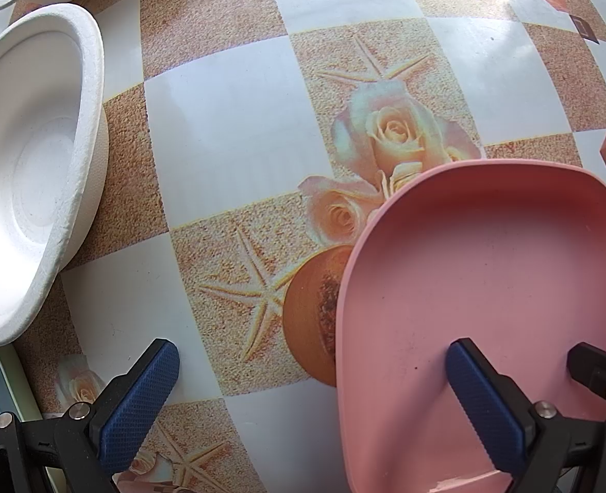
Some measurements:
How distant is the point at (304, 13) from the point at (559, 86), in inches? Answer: 6.3 inches.
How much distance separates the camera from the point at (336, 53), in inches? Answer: 5.3 inches.
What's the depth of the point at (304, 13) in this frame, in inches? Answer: 5.2 inches.
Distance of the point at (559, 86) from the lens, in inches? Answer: 5.1 inches.
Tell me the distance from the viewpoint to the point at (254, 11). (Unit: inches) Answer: 5.3 inches.
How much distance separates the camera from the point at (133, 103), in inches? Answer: 5.2 inches.
